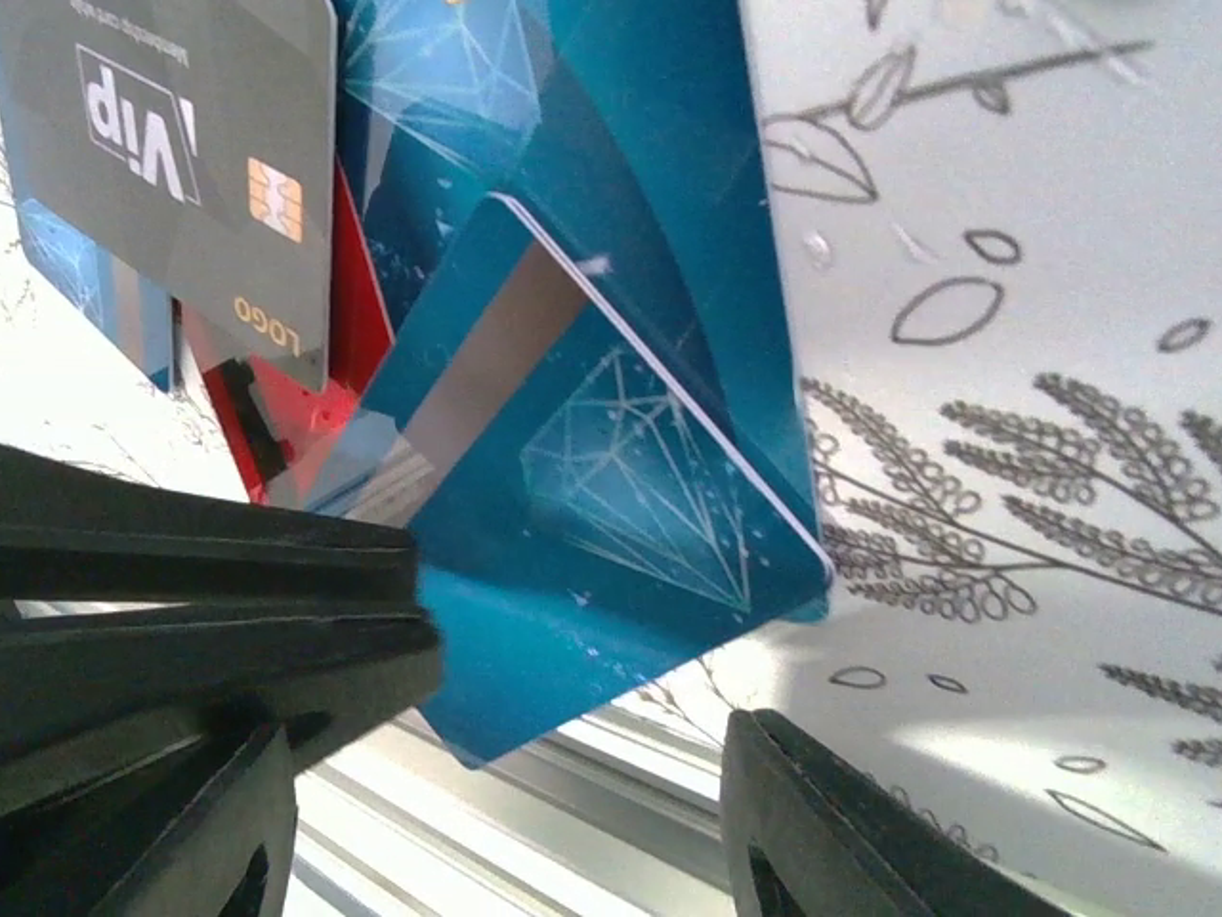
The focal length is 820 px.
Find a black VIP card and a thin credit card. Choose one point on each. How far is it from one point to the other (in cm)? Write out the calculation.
Black VIP card: at (168, 90), depth ≈ 11.6 cm
Thin credit card: at (529, 428), depth ≈ 9.8 cm
Offset in the image plane ≈ 7.1 cm
Depth offset = 11.6 − 9.8 = 1.8 cm
Total distance = √(offset in the image plane² + depth offset²) = √(7.1² + 1.8²) = 7.3 cm
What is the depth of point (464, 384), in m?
0.102
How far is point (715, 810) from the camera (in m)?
0.110
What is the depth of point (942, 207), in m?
0.064
